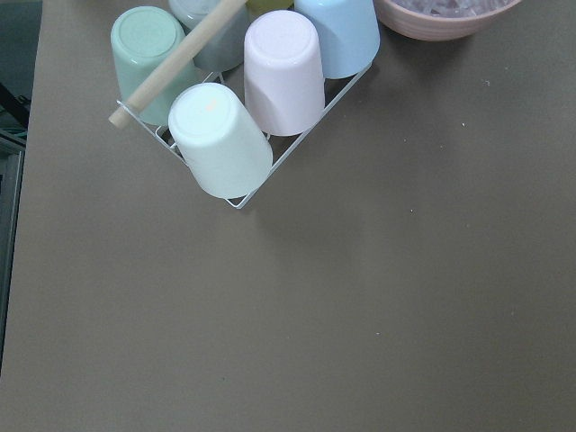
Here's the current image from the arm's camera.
the surface at column 469, row 229 camera range: 44.3 cm
the surface at column 477, row 291 camera range: 43.3 cm
the surface at column 96, row 339 camera range: 46.5 cm
the surface at column 310, row 46 camera range: 32.2 cm
the surface at column 37, row 121 camera range: 51.4 cm
